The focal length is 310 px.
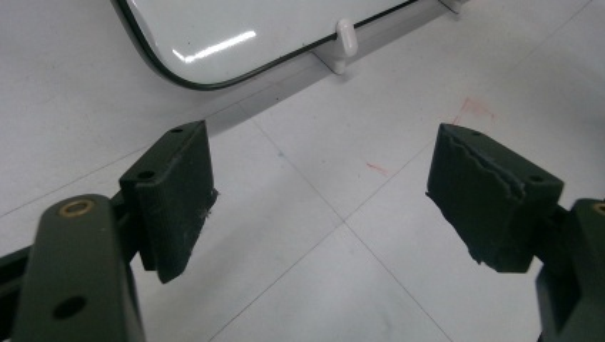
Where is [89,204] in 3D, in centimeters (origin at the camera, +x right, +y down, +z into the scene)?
(-4.9, 0.8, 7.1)

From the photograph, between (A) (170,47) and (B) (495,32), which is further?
(B) (495,32)

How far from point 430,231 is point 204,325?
4.86 inches

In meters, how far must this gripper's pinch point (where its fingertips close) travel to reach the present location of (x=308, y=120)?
0.085

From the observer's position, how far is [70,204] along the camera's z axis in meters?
0.071

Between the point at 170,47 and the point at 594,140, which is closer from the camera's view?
the point at 170,47

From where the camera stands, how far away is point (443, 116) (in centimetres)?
22.1

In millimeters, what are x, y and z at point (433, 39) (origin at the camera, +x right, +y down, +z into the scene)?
(112, -114, 266)

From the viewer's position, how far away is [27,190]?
13.2 centimetres

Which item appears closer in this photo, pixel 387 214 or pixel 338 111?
pixel 387 214

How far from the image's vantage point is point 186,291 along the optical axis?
0.128m

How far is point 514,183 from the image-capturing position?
0.243 ft

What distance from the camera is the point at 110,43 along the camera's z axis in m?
0.182

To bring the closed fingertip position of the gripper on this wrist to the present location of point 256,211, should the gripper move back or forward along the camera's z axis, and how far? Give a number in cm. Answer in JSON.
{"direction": "forward", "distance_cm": 4.5}

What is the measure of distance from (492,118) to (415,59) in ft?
0.244

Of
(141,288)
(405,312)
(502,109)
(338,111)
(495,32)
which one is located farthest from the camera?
(495,32)

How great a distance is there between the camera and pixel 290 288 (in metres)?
0.139

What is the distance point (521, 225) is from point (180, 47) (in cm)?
14.0

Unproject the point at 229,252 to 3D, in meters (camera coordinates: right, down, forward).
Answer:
(-0.033, 0.037, 0.140)

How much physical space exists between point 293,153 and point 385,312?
3.68 inches

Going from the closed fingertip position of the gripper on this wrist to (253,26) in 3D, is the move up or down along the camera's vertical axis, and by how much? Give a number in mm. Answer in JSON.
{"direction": "up", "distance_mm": 68}

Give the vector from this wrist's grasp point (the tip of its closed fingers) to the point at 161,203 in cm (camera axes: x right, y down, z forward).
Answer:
(-3.8, 1.2, -3.6)

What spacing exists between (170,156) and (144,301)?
0.245 ft

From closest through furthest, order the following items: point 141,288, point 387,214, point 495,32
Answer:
point 141,288 → point 387,214 → point 495,32

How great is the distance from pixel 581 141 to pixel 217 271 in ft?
0.957

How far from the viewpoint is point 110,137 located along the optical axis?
0.153 m

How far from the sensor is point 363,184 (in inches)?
6.92
